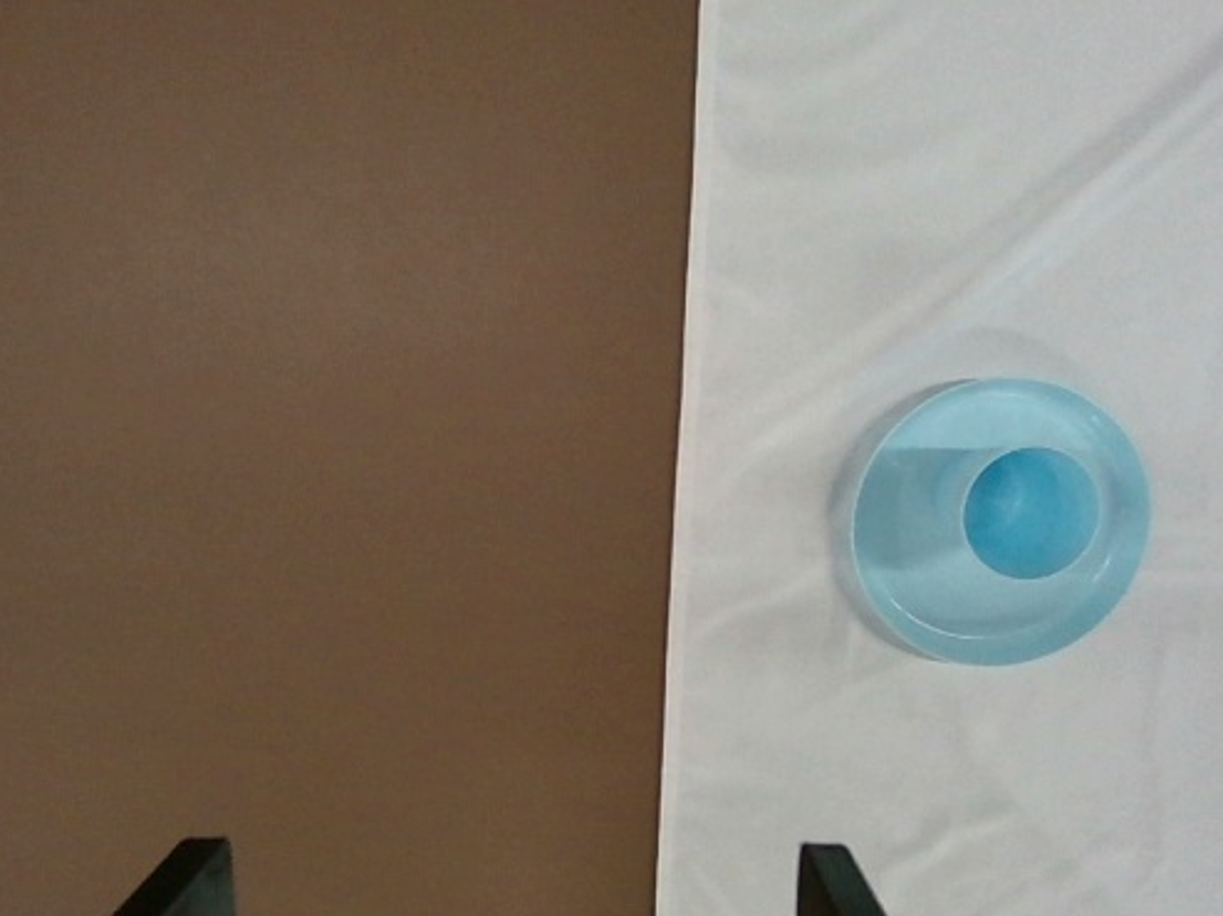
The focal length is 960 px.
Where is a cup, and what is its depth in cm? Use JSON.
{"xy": [1031, 513], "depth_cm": 58.5}
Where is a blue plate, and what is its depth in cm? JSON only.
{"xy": [909, 568], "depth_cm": 61.7}
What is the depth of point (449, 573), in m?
0.64
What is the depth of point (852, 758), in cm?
64.9
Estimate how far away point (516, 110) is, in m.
0.58
